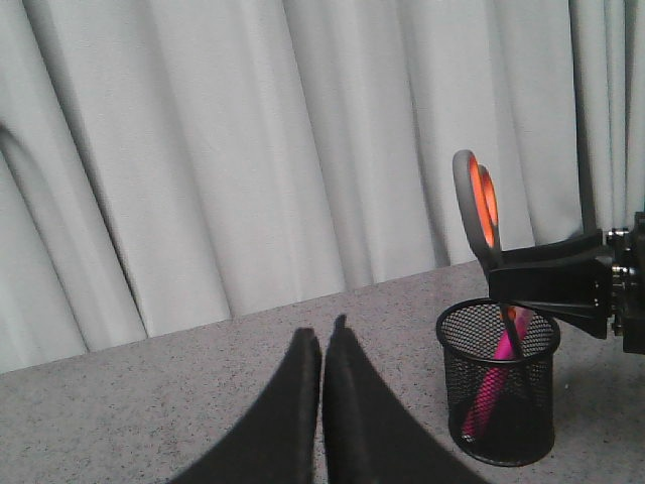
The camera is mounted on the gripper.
How far does the camera sit from the surface at (106, 25)? Use a full sentence.
=> The z-distance from the camera to the surface at (106, 25) is 52cm.
What's the straight distance from the surface at (448, 22) over to the surface at (106, 25)? Use a full sentence.
=> Between the surface at (448, 22) and the surface at (106, 25), the distance is 39cm.
For this image, determine the depth of the surface at (58, 237). Use a full sentence.
=> Relative to the camera, the surface at (58, 237) sits at a depth of 58cm.
Along the viewing direction, how far away is the surface at (519, 421)? Use a full sentence.
=> The picture puts the surface at (519, 421) at a depth of 37cm.
Guess how far the surface at (448, 22) is from the lens. Tell me briefly.
=> From the lens, the surface at (448, 22) is about 61cm away.
